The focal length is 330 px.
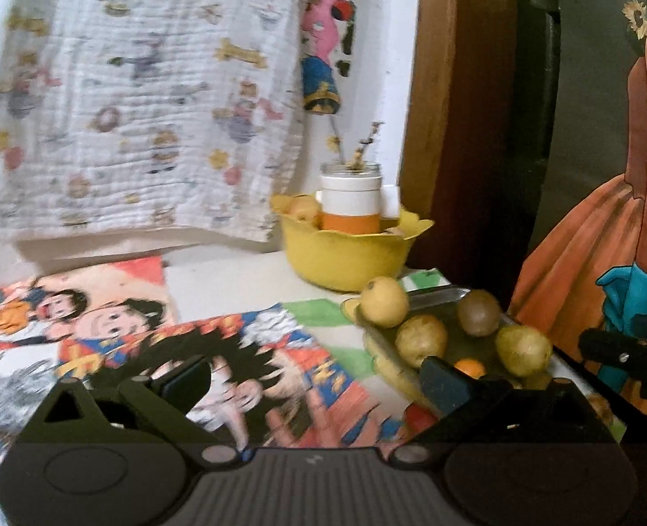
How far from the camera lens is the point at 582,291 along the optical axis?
0.446 meters

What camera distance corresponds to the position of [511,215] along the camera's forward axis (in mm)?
566

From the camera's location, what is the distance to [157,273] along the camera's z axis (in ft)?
1.373

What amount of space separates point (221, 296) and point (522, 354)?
35.7 centimetres

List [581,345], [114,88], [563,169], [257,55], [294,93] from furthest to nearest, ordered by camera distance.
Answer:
1. [563,169]
2. [294,93]
3. [257,55]
4. [114,88]
5. [581,345]

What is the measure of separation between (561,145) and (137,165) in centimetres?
67.0

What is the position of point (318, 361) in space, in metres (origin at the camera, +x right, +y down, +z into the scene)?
(-0.005, 0.090, 0.291)

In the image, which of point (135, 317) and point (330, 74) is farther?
point (330, 74)

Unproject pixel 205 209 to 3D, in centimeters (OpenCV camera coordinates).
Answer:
(-16.0, -7.4, 42.2)

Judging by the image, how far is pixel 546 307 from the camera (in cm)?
51.8

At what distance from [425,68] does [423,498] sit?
0.541 metres

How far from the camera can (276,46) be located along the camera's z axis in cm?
36.4

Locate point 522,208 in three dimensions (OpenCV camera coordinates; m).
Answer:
(0.382, -0.108, 0.541)

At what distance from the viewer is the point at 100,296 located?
35.0 cm

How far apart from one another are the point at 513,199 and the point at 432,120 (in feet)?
0.814

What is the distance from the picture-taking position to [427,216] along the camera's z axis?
492mm

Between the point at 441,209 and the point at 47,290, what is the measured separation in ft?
1.979

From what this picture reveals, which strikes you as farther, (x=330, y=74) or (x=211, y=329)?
(x=330, y=74)

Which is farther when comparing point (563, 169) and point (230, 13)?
point (563, 169)

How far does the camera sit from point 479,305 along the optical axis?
356 mm

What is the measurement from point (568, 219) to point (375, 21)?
1.579ft

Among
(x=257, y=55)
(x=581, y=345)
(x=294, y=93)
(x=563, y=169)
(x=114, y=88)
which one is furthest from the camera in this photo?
(x=563, y=169)

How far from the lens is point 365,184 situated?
15.32 inches
